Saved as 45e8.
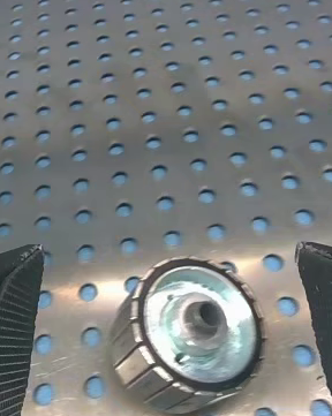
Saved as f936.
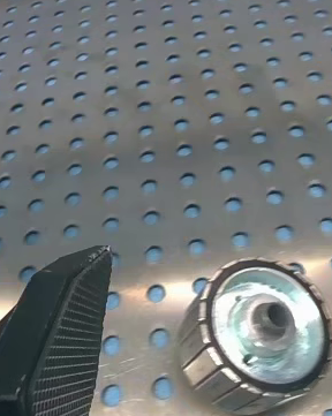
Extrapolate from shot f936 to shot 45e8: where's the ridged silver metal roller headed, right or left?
left
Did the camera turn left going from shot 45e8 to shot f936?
yes
